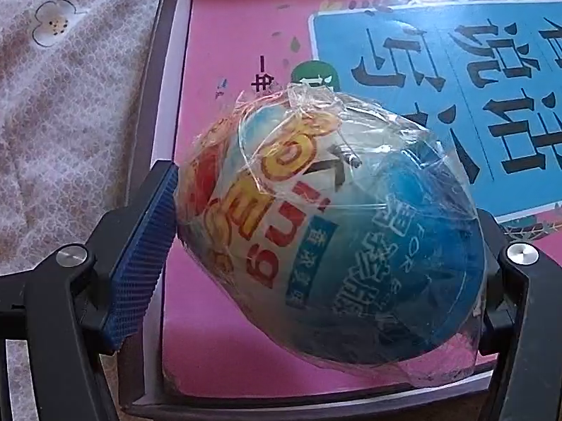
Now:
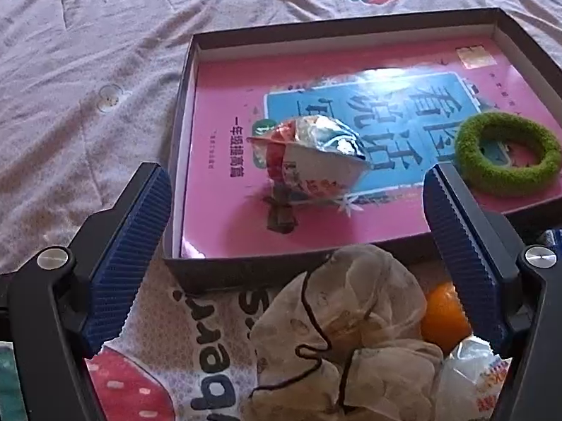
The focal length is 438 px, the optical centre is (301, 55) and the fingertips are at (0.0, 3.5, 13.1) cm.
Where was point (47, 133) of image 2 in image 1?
out of view
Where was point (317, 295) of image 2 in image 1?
out of view
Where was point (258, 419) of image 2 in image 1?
out of view
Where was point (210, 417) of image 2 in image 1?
out of view
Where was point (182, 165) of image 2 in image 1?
[162, 147]
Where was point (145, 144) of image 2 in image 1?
[102, 104]
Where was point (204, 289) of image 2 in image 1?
out of view
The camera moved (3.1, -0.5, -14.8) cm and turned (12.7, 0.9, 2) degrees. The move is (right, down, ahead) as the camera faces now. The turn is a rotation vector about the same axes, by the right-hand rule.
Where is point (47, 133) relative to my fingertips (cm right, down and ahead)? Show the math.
In image 1: out of view, so can't triangulate
Estimated depth ~ 30.2 cm
Right of the camera ~ -20.2 cm
Down from the camera ~ 6.2 cm
From the fingertips = (right, down, depth) - fingertips = (-20.2, 6.2, 30.2) - (0.0, 3.5, 13.1) = (-20.2, 2.7, 17.1) cm
If I closed now, would that point be between the fingertips? no
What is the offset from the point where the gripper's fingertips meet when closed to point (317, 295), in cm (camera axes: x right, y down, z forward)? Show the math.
In image 1: out of view, so can't triangulate
Estimated depth ~ 16.6 cm
Right of the camera ~ 0.7 cm
Down from the camera ~ 10.2 cm
From the fingertips = (right, down, depth) - fingertips = (0.7, 10.2, 16.6) - (0.0, 3.5, 13.1) = (0.7, 6.7, 3.5) cm
If I closed now, would that point be between the fingertips? no
